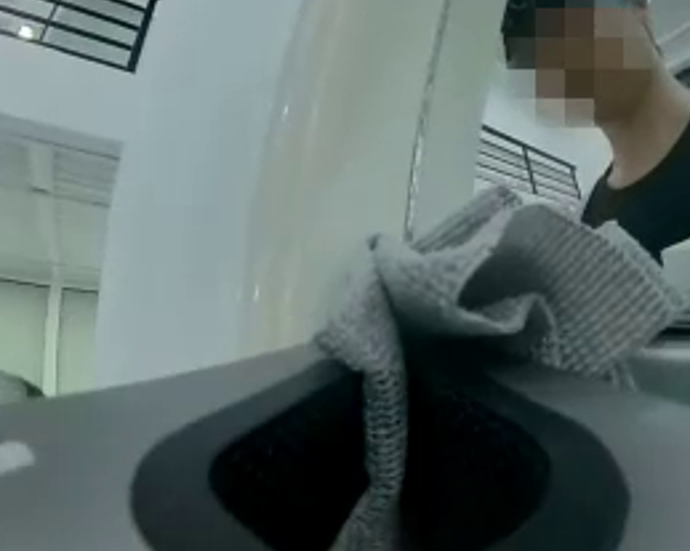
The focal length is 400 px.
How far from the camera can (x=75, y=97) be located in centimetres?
189.8

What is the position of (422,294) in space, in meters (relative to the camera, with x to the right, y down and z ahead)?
(0.018, 0.005, 0.098)

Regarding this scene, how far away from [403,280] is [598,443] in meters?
0.06

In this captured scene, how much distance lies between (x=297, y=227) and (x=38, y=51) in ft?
8.71

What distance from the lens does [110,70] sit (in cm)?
203.6

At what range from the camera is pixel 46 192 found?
8.935 ft

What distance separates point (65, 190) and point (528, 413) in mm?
3381

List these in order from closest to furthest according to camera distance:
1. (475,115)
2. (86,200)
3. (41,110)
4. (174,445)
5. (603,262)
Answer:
(174,445) < (603,262) < (475,115) < (41,110) < (86,200)

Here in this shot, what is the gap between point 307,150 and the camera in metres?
0.11

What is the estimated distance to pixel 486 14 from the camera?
0.375 feet

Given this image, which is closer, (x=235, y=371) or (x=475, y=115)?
(x=235, y=371)

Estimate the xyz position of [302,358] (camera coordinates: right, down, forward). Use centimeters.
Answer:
(-1.0, 2.0, 10.0)

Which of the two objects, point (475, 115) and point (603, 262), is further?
point (475, 115)

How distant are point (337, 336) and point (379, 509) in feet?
0.18

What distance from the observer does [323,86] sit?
10.8 cm

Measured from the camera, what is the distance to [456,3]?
0.351 ft

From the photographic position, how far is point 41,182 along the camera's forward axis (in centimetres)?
253.3
